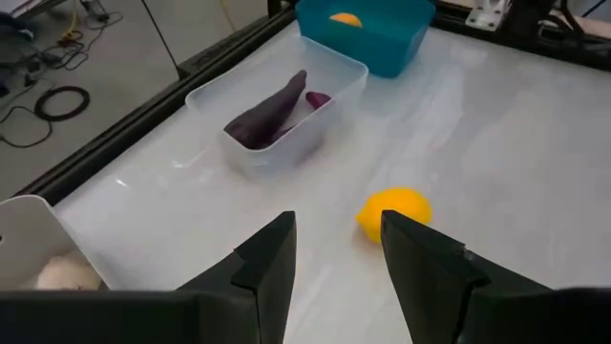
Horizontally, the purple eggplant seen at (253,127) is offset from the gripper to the left.
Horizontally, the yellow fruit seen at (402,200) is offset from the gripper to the right.
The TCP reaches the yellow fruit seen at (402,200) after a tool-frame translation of 3.0 inches right, 2.5 inches down and 6.3 inches forward.
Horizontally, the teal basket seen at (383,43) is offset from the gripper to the right.
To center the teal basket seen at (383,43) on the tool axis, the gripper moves 3.6 inches right and 3.2 inches up.
